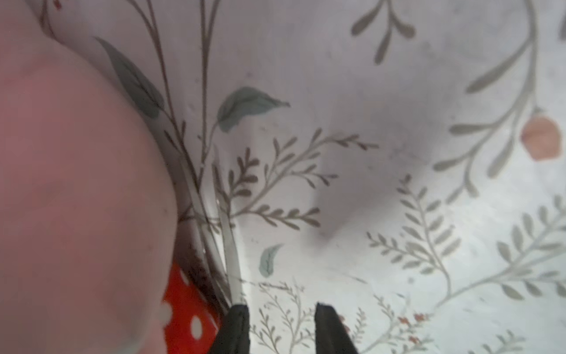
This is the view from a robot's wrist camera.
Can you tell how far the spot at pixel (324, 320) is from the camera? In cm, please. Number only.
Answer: 8.6
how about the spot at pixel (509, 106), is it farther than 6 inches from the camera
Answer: no
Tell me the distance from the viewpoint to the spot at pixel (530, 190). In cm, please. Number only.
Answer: 7.5
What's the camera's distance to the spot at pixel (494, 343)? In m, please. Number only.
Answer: 0.105
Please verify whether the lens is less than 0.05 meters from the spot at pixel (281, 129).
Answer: no
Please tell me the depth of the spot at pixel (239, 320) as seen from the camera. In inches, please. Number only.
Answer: 3.4
